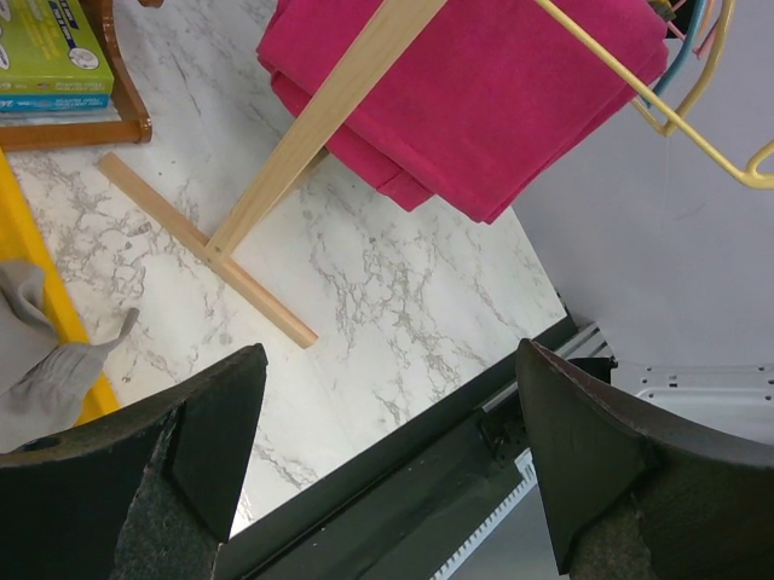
Q1. Tell me if the grey cloth at x=46, y=375 is further right than the fingers. Answer yes or no.
A1. no

Q2. Given the gripper's current pointing direction, how far ahead of the fingertips is the yellow tray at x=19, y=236 (mm)? Reply in plain English.
A2. Roughly 174 mm.

Q3. side-to-side offset of the yellow tray from fingertips
Measure in mm. Reply in plain English.
A3. Probably 276 mm to the left.

Q4. how far is the grey cloth at x=46, y=375 in front of gripper along the direction its pointing
Measure in mm. Reply in plain English.
A4. It's 73 mm.

